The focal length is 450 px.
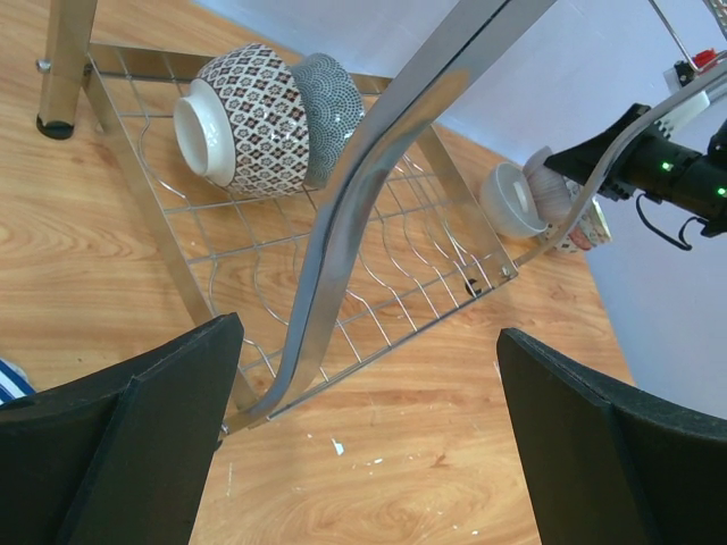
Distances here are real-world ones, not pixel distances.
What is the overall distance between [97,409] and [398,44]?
65.0 cm

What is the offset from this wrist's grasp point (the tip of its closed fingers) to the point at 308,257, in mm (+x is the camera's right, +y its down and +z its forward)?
(-22, -26, 12)

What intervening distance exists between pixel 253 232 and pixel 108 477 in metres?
0.346

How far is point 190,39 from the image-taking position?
1.523ft

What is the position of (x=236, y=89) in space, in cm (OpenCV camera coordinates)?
(-8.7, -12.2, 28.7)

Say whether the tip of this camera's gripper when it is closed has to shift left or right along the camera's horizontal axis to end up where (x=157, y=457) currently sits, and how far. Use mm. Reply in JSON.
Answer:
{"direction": "left", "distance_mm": 45}

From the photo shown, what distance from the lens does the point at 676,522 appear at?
64 mm

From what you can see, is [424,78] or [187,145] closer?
[424,78]

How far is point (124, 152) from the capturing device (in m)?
0.329

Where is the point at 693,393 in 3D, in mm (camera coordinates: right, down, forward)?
(544, 197, 737)

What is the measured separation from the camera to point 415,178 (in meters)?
0.612

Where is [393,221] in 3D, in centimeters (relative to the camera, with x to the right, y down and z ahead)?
(2.8, -6.7, 54.4)

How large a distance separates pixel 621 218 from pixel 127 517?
3.194 ft

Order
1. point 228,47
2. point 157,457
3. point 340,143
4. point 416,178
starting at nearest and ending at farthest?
point 157,457, point 340,143, point 228,47, point 416,178

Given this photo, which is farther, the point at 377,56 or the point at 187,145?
the point at 377,56

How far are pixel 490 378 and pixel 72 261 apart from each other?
0.435 meters

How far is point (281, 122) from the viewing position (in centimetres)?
29.6

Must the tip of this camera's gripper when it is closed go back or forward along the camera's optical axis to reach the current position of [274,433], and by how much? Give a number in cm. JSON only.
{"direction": "forward", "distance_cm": 19.0}

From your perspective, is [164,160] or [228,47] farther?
[228,47]

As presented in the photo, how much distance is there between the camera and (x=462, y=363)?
1.670ft

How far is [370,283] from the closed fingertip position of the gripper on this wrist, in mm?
326

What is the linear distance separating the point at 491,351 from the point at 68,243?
1.484 feet

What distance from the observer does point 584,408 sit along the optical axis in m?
0.088

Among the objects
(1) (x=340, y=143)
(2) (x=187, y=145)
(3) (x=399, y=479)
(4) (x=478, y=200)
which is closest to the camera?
(2) (x=187, y=145)

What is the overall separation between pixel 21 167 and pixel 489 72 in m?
0.621

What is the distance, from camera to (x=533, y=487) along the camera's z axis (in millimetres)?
115

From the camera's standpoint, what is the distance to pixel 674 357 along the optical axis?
30.18 inches
